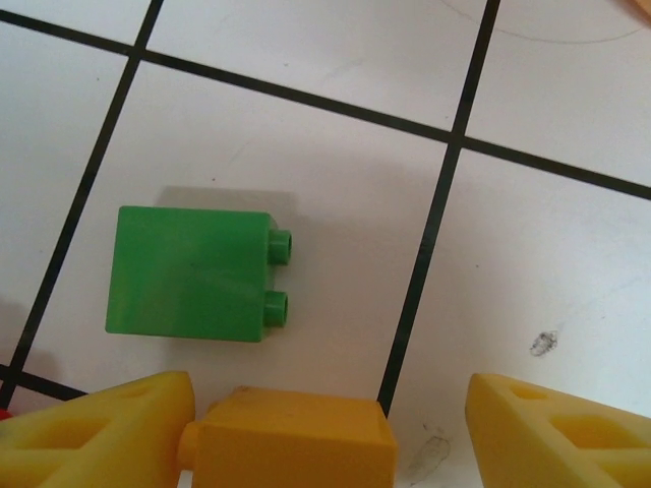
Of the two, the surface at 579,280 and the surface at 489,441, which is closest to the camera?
surface at 489,441
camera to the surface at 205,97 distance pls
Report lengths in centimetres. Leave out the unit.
11.9
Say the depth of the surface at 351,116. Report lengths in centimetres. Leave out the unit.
11.7
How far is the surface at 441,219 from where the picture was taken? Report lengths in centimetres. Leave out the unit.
11.3
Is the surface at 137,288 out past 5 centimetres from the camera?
yes
